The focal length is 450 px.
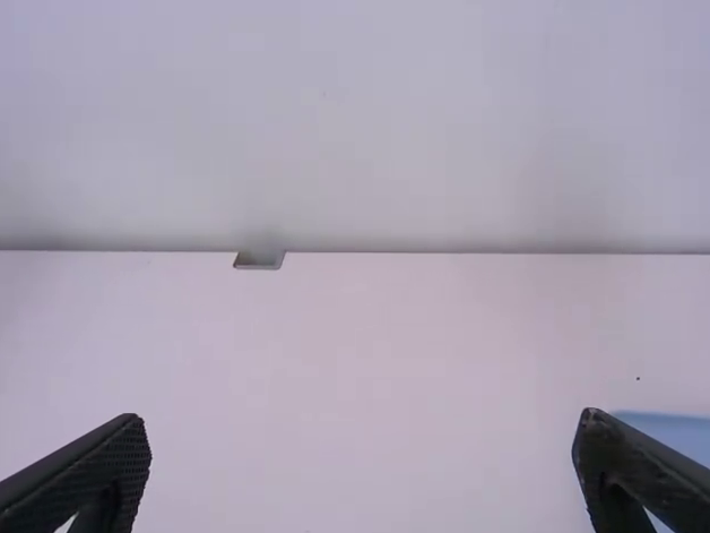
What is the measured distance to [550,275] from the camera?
1.638 ft

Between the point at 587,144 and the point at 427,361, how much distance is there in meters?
0.27

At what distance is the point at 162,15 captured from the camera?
1.352 feet

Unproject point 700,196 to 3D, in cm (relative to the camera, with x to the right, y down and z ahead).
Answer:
(36.7, -7.4, 46.6)

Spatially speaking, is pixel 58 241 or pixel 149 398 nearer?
pixel 149 398

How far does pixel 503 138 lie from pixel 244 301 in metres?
0.34

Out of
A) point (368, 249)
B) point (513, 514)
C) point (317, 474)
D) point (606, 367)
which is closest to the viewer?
point (513, 514)

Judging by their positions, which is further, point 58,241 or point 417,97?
point 58,241

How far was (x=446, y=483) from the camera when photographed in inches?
14.07

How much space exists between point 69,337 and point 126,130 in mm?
251

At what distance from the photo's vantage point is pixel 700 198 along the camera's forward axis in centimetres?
46.8

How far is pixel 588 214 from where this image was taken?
1.643ft

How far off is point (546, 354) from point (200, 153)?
1.424 ft

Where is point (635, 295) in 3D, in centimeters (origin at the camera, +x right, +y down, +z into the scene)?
(29.8, 3.1, 46.5)

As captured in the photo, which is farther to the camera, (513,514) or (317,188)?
(317,188)

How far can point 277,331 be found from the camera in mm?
490

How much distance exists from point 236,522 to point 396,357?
0.20 meters

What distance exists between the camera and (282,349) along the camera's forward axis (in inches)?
18.57

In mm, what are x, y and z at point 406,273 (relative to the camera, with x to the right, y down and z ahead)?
(61, 8, 528)

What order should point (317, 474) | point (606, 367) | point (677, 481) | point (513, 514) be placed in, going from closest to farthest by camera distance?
point (677, 481) → point (513, 514) → point (317, 474) → point (606, 367)

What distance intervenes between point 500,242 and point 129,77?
1.491 feet

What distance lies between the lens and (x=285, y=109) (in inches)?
18.21

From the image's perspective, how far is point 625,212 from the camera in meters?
0.49
